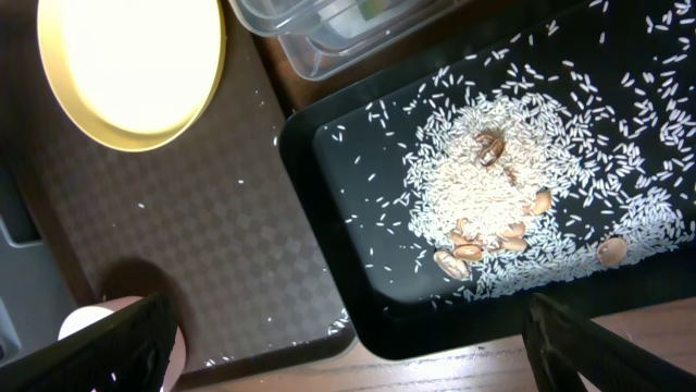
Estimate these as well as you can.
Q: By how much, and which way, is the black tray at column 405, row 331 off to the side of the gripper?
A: Right: 1.8 inches
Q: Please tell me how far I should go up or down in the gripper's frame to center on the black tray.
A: Down: 5.5 inches
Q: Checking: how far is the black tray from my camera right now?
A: ~10.8 inches
